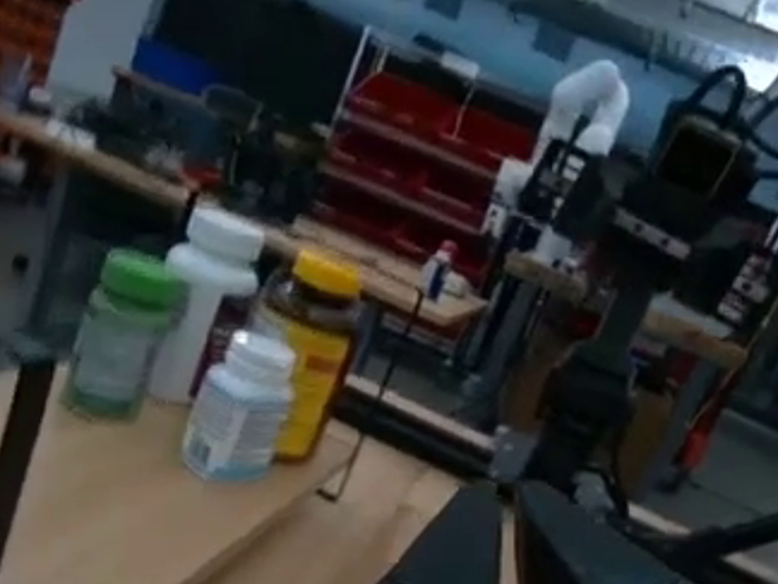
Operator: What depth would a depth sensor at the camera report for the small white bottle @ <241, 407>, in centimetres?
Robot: 44.4 cm
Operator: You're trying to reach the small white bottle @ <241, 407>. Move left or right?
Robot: Left
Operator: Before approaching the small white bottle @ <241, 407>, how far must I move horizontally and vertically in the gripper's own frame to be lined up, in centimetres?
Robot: Left by 12.6 cm, then down by 10.7 cm
